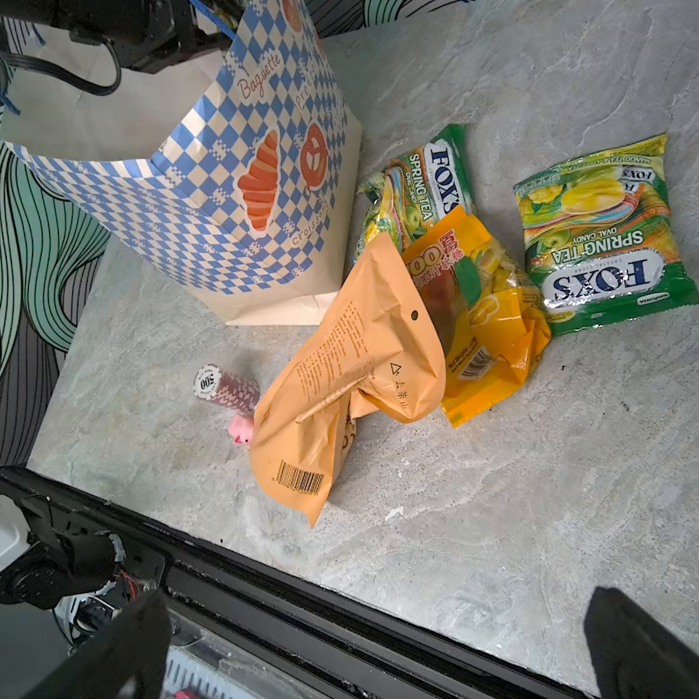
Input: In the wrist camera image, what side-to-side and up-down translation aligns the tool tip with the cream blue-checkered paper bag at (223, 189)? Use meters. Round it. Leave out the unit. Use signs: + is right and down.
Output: -0.12, -0.06
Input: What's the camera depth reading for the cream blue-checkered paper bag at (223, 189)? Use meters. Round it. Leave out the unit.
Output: 0.33
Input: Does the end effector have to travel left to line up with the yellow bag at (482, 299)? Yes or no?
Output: No.
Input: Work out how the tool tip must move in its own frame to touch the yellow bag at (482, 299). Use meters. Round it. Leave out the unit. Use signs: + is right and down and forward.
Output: 0.10, 0.03, 0.30
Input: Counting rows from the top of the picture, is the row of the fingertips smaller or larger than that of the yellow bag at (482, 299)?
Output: Larger.
